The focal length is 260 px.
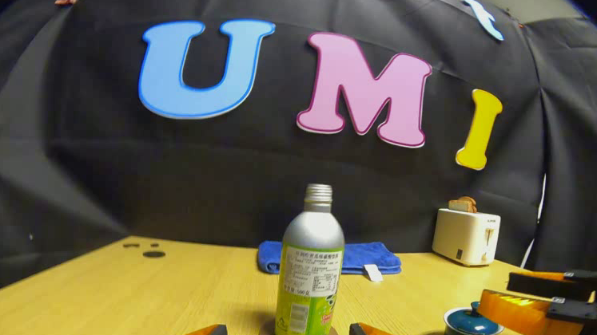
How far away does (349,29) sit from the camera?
594 mm

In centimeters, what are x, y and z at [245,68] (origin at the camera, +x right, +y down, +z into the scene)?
(-11.8, -26.8, 54.9)

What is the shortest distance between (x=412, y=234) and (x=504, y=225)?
31.8cm

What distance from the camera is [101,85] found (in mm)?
500

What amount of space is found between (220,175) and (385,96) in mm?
462

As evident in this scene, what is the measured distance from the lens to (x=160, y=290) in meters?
0.31

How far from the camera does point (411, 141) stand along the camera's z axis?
2.068 feet

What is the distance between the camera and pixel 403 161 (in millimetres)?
641

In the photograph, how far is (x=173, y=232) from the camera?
561 millimetres

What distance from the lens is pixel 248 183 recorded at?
0.58m

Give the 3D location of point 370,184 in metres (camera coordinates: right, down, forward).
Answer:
(0.184, 0.046, 0.633)

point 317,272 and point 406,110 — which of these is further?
point 406,110

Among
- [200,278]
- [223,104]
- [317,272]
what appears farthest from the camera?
[223,104]

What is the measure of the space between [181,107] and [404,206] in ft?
2.08

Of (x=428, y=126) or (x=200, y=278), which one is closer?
(x=200, y=278)

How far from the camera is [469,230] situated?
21.61 inches

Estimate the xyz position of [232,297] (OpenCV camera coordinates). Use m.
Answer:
(-0.101, 0.219, 0.327)

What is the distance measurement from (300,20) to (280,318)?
0.72 meters

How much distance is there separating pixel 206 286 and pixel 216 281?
2.7 cm

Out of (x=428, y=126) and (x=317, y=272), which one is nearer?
(x=317, y=272)

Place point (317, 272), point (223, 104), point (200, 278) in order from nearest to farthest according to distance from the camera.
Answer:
point (317, 272), point (200, 278), point (223, 104)

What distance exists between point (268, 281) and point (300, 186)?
270 mm

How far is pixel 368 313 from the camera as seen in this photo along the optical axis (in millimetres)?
310
